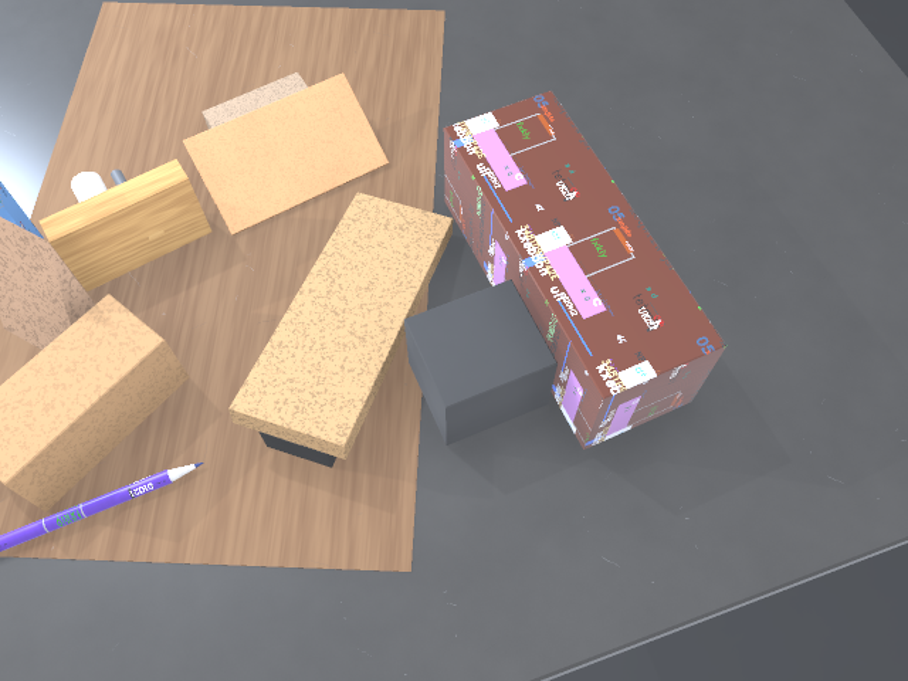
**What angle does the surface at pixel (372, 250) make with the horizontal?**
10°

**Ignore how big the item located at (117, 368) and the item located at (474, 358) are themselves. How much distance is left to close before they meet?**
149 millimeters

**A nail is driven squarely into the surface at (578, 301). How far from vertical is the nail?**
0°

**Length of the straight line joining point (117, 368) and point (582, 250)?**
293 millimeters

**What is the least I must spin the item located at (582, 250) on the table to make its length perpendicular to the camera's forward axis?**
66°

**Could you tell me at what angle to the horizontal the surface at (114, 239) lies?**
90°

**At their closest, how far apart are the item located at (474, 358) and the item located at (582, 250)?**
5 millimeters

